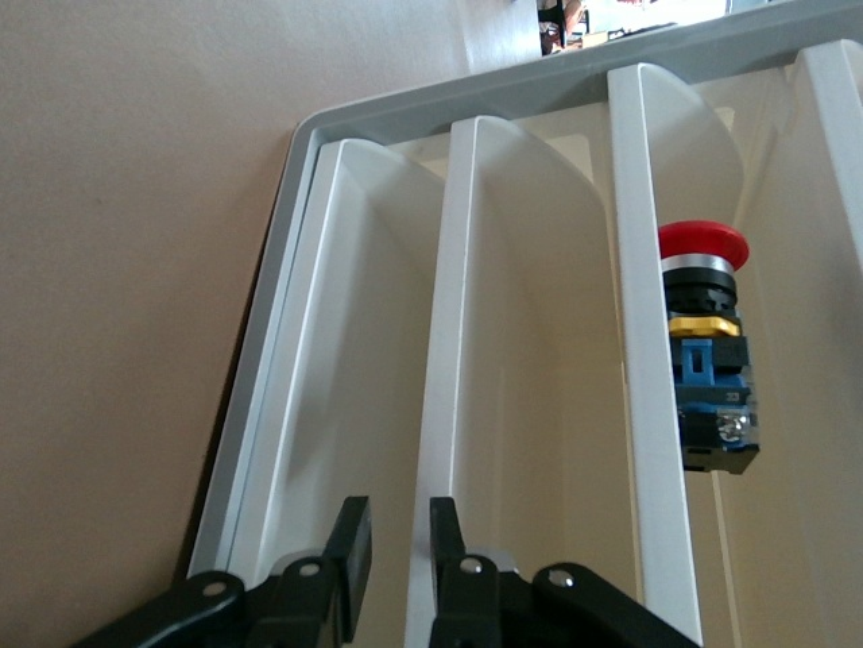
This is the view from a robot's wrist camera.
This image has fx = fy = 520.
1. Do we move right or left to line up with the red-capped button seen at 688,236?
right
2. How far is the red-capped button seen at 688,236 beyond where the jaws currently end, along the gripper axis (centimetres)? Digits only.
2.0
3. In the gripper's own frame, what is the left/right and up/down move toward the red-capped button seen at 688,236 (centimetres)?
9.6 right and 9.2 up
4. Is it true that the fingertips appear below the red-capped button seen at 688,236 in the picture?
yes
